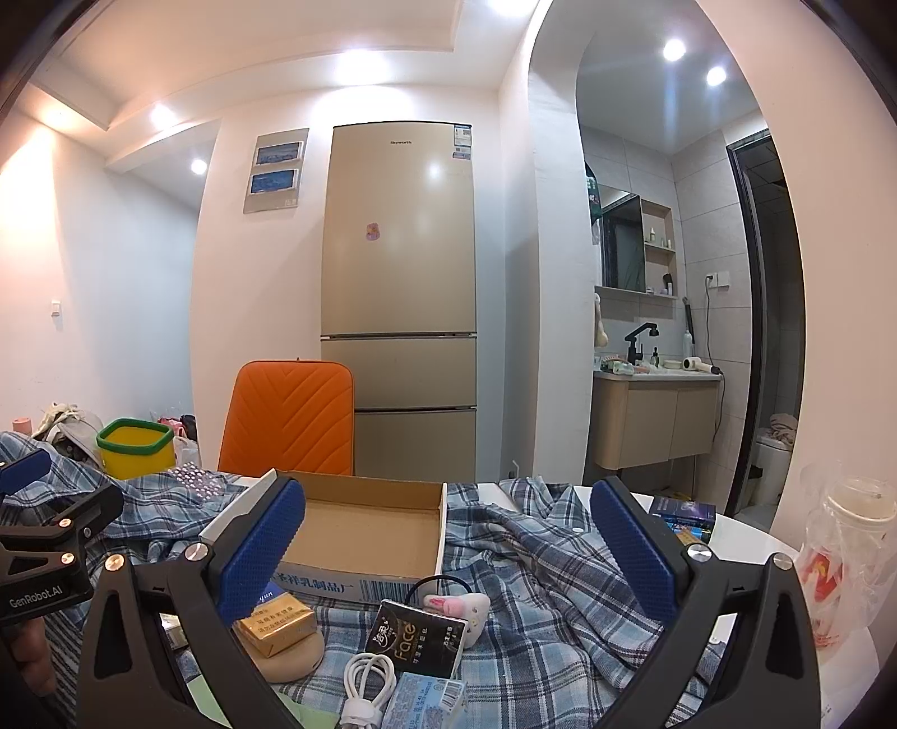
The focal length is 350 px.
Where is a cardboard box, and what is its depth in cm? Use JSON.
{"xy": [369, 538], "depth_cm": 35.1}
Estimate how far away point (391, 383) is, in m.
1.116
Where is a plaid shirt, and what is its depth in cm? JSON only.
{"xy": [565, 638], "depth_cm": 20.2}
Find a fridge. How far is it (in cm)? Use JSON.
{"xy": [397, 259], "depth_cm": 107.2}
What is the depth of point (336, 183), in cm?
101.4
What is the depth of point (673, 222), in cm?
165.9
